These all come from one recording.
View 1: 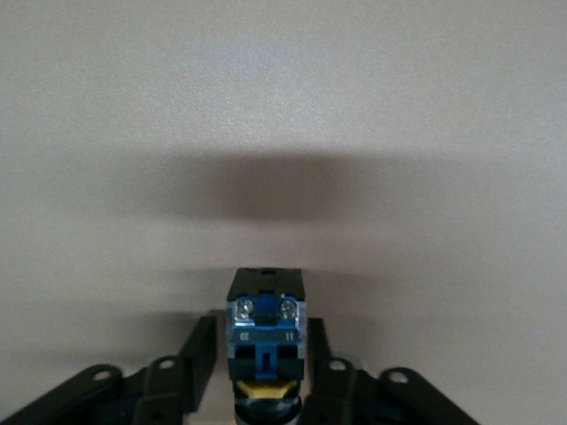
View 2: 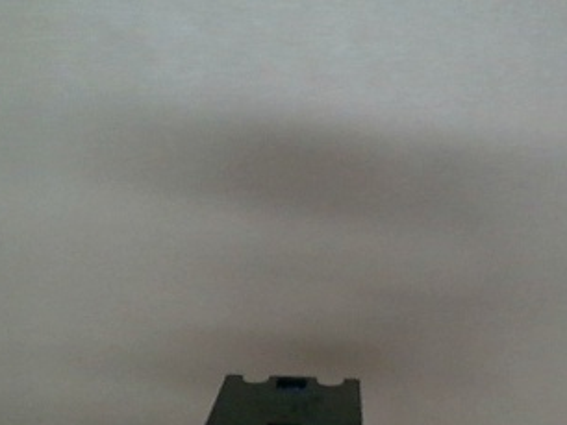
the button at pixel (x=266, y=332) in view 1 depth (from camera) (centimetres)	12.3
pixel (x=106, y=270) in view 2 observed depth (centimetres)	32.2
